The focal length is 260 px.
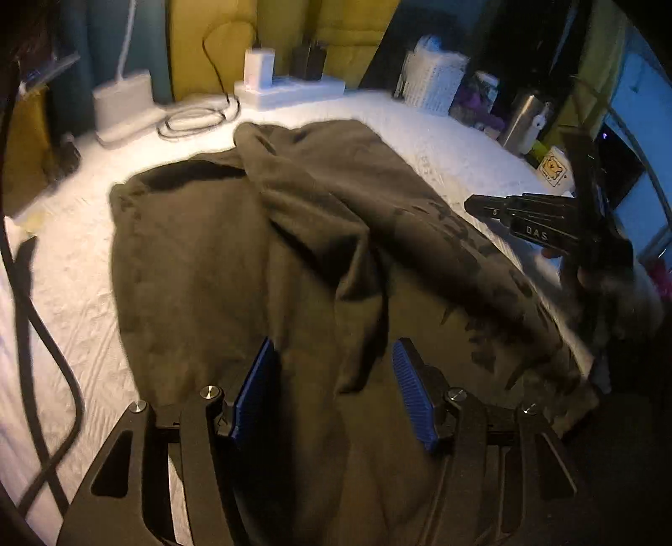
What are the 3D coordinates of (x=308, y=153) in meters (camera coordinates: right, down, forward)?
(-0.021, -0.100, 0.191)

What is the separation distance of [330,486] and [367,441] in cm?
2.9

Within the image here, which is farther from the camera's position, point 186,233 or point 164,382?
point 186,233

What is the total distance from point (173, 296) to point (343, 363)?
0.322 feet

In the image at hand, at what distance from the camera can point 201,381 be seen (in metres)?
0.101

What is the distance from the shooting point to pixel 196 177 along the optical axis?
172mm

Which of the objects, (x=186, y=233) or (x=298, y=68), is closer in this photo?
(x=186, y=233)

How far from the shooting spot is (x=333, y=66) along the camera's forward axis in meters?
0.360

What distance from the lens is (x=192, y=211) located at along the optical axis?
6.05 inches

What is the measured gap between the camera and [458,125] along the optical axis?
1.369ft

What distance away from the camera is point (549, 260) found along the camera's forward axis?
0.239 meters

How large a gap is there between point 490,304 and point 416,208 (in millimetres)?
79

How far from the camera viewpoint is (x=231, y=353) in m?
0.113

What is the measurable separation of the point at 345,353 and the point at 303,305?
3.4 cm

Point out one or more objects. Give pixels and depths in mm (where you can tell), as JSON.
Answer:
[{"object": "dark olive garment", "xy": [261, 252], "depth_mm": 147}, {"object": "white bedspread", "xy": [76, 261]}]

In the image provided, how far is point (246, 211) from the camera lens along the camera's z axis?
0.162 meters

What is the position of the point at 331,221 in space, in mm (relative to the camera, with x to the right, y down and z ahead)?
(-2, -31, 140)

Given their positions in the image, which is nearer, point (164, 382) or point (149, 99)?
point (164, 382)
